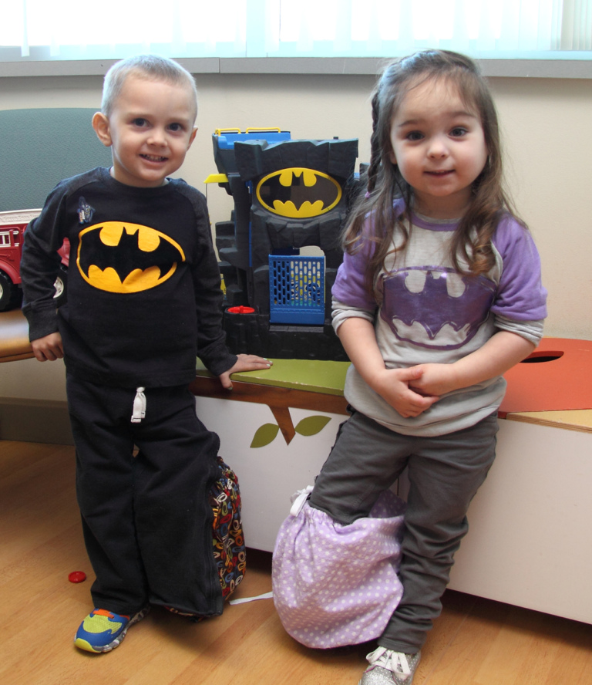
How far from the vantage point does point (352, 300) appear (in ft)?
3.04

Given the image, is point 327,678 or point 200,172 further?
point 200,172

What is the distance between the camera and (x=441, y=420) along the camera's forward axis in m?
0.88

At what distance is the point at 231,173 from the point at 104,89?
25 cm

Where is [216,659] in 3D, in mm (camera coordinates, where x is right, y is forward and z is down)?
(-118, 971, 473)

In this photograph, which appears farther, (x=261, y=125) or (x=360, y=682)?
(x=261, y=125)

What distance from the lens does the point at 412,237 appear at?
88 cm

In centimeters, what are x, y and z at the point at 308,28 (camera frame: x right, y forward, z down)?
(3, 139, -67)

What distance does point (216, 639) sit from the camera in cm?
101

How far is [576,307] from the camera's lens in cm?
140

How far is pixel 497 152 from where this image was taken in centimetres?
84

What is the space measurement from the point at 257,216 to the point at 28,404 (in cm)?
96

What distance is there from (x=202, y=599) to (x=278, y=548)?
145mm

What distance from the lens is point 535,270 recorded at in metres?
0.84

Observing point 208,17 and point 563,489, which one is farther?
point 208,17

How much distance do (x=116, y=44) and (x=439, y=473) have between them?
1.22m

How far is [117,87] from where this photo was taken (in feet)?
2.93

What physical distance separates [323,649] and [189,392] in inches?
17.5

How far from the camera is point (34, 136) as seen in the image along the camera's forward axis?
143cm

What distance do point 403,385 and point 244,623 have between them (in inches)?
19.5

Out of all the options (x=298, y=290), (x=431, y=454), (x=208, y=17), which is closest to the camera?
(x=431, y=454)

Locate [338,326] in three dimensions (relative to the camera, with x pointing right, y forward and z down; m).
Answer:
(0.06, 0.94, -0.02)

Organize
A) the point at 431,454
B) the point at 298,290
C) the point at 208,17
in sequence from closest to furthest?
1. the point at 431,454
2. the point at 298,290
3. the point at 208,17
